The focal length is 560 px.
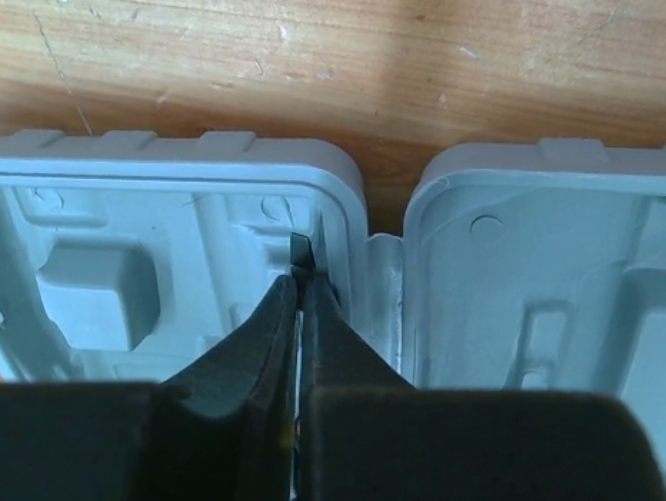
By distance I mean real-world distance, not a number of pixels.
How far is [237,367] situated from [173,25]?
83 millimetres

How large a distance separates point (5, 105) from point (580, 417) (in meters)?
0.16

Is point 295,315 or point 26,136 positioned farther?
point 26,136

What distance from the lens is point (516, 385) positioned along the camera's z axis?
17.2 centimetres

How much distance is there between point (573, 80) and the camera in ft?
0.39

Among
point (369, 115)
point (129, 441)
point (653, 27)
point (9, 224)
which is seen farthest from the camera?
point (9, 224)

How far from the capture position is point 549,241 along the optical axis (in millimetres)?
141

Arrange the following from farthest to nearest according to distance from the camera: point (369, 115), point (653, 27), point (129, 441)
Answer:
point (369, 115) → point (653, 27) → point (129, 441)

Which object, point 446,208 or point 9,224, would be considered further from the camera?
point 9,224

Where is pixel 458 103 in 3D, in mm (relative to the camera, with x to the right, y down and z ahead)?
(29, -34, 126)

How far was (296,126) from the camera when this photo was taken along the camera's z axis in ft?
0.45

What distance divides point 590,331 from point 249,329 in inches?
4.01

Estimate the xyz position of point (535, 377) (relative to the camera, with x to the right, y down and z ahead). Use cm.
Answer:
(6.0, 3.8, 16.8)

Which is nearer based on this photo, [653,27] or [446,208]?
[653,27]

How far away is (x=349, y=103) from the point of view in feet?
0.43

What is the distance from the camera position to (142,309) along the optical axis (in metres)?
0.17

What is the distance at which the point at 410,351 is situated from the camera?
0.535 ft

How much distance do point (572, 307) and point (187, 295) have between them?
11.1cm

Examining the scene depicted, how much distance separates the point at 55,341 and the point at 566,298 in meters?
0.17

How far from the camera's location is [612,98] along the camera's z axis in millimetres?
120

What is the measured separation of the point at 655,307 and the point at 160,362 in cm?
15.0

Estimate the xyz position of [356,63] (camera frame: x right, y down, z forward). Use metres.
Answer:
(0.005, -0.042, 0.124)

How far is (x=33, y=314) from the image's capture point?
181mm
